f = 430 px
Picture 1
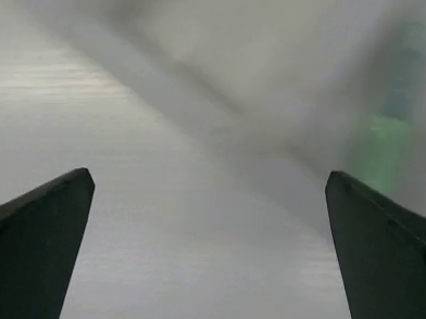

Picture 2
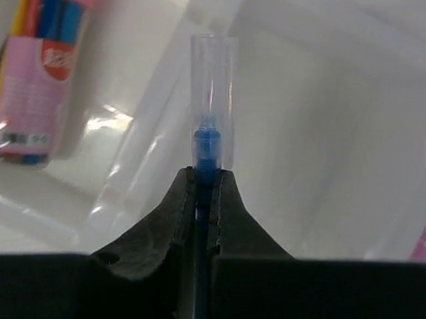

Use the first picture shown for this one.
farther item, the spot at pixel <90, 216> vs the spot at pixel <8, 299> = the spot at pixel <90, 216>
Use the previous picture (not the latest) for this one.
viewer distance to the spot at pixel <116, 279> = 28.0 cm
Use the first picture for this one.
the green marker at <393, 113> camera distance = 23.9 cm
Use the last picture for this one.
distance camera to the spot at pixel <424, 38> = 26.3 cm
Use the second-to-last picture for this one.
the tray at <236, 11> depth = 24.3 cm
